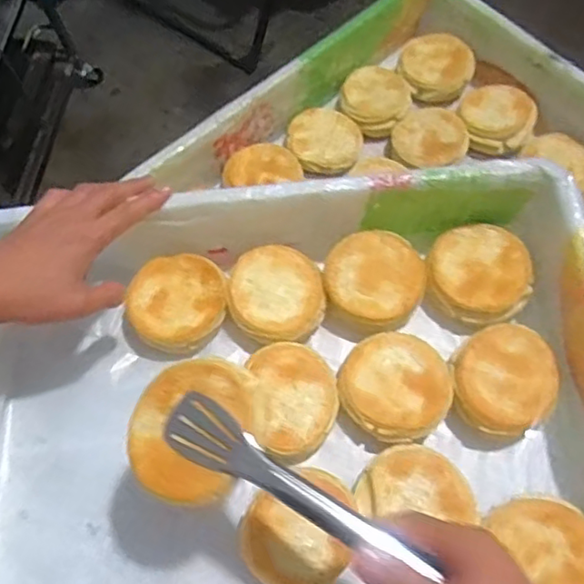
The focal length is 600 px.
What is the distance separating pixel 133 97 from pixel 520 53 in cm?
146.2

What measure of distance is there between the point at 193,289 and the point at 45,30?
1.513 m

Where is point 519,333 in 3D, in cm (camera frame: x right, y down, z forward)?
(21.5, 3.9, 56.6)

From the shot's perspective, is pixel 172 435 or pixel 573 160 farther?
pixel 573 160

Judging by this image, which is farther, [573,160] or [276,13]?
[276,13]

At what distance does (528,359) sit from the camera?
55.9cm

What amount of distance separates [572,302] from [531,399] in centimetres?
9.5

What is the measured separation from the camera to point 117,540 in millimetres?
563

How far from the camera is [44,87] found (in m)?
1.820

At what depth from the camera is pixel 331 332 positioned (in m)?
0.632

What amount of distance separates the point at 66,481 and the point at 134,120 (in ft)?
5.235

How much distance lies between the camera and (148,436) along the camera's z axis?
0.435 m

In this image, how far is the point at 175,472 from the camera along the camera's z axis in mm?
429

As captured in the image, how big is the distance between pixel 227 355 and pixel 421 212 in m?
0.247

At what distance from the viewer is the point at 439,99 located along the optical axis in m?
0.873

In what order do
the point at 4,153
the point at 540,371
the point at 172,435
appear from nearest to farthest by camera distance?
1. the point at 172,435
2. the point at 540,371
3. the point at 4,153

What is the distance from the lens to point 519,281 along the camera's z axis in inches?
23.19

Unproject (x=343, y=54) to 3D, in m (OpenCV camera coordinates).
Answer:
(0.072, -0.328, 0.830)

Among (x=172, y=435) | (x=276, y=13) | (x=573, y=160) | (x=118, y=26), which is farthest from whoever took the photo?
(x=118, y=26)

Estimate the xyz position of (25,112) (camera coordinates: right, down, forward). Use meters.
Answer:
(-0.789, -0.533, 1.781)

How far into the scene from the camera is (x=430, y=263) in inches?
24.03

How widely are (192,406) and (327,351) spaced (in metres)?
0.221
